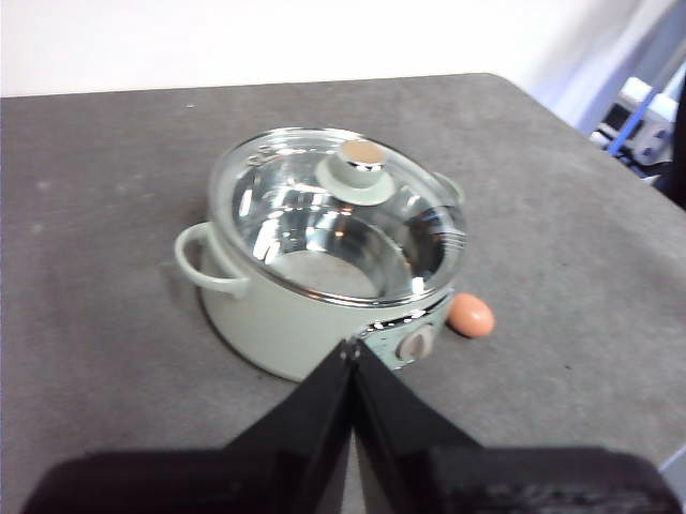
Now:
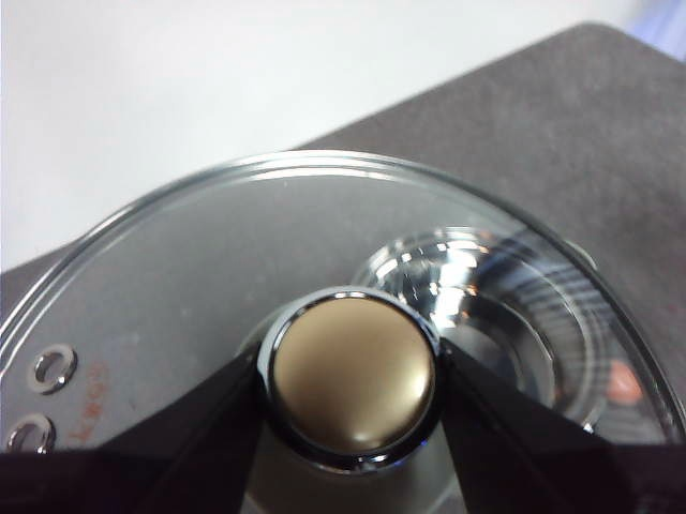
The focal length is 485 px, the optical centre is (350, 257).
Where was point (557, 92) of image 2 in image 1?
[457, 111]
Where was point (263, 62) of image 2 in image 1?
out of view
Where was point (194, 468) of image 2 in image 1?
on the gripper
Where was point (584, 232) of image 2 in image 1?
[460, 211]
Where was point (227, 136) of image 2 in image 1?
[139, 43]
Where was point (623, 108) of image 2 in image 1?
[508, 135]
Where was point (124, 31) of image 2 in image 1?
out of view
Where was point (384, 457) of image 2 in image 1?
moved
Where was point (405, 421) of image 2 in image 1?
moved
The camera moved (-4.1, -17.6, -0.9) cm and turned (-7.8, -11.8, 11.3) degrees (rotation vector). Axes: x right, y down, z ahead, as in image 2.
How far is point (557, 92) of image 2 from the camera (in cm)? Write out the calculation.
Same point in image 1: (457, 111)
Lens distortion: small
Corrected for the turn = (457, 111) rotated by (7.8, 11.8, -11.3) degrees = (535, -9)
Parallax in y = -9 - 92 = -101 px
Pixels from centre = -9 - 257 = -266 px
Depth = (focal length * move down - pixels from centre * move ahead) / parallax = (485 * (-17.6) - (-266) * (-0.9)) / (-101) = (-8536 - 239.4) / (-101) = -8775.4 / (-101) = 86.9 cm
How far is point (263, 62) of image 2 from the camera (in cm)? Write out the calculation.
Same point in image 1: out of view, so can't triangulate
Estimated depth ~ 67.2 cm
